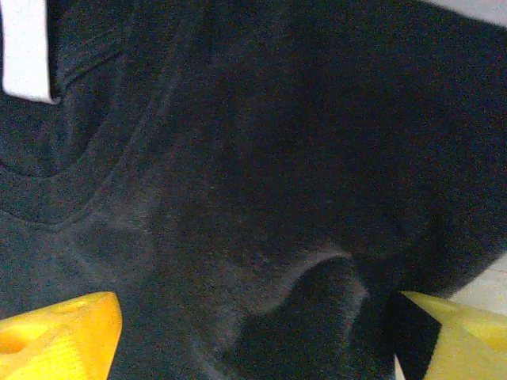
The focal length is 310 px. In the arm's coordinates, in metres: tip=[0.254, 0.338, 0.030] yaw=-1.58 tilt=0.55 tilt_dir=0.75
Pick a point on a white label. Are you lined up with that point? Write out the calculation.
White label: at (25, 81)
Going straight down, the gripper lands at: (268, 293)
Error right in the picture ≈ -0.106 m
Error up in the picture ≈ 0.081 m
Picture right, in the arm's axes = (cos(yaw), sin(yaw)) = (cos(-1.58), sin(-1.58)) = (-0.009, -1.000)
Picture up, in the arm's axes = (-sin(yaw), cos(yaw)) = (1.000, -0.009)
Move = error right × picture right + error up × picture up = -0.106 × (-0.009, -1.000) + 0.081 × (1.000, -0.009) = (0.082, 0.105) m
Target = tip + move = (0.254, 0.338) + (0.082, 0.105) = (0.336, 0.443) m
Length of the move = √(0.082² + 0.105²) = 0.133 m
Lined up (within 0.02 m)? 0.133 ≥ 0.02, so no
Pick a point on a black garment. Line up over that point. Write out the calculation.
Black garment: at (231, 146)
Going straight down, the gripper lands at: (268, 293)
Error right in the picture ≈ -0.013 m
Error up in the picture ≈ 0.049 m
Picture right, in the arm's axes = (cos(yaw), sin(yaw)) = (cos(-1.58), sin(-1.58)) = (-0.009, -1.000)
Picture up, in the arm's axes = (-sin(yaw), cos(yaw)) = (1.000, -0.009)
Move = error right × picture right + error up × picture up = -0.013 × (-0.009, -1.000) + 0.049 × (1.000, -0.009) = (0.049, 0.013) m
Target = tip + move = (0.254, 0.338) + (0.049, 0.013) = (0.303, 0.351) m
Length of the move = √(0.049² + 0.013²) = 0.051 m
Lined up to begin with (within 0.02 m)? 0.051 ≥ 0.02, so no
